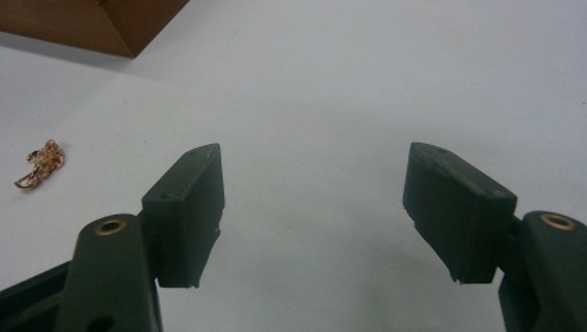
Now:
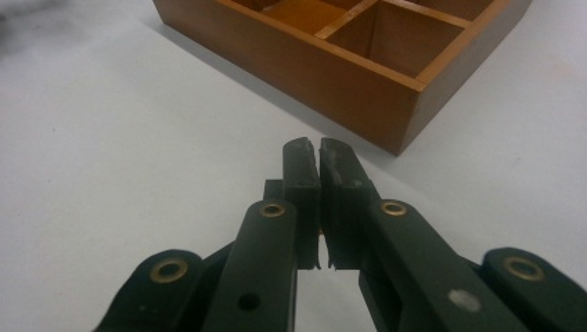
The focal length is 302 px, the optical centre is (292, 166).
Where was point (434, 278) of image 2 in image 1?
on the gripper
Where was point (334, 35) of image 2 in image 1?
out of view
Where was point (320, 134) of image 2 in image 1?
[65, 62]
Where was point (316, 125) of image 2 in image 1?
[61, 55]
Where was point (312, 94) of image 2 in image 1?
[43, 26]
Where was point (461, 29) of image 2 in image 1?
out of view
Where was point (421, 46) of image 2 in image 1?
out of view
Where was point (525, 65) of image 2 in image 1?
out of view
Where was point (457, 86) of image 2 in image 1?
out of view
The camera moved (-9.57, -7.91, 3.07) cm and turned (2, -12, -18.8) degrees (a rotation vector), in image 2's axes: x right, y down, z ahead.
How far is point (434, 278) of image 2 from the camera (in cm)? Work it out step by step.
Match in image 1: it moves with the camera, so can't triangulate
Depth ~ 5.3 cm
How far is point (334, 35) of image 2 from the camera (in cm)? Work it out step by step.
Match in image 1: out of view, so can't triangulate
Depth ~ 17.0 cm
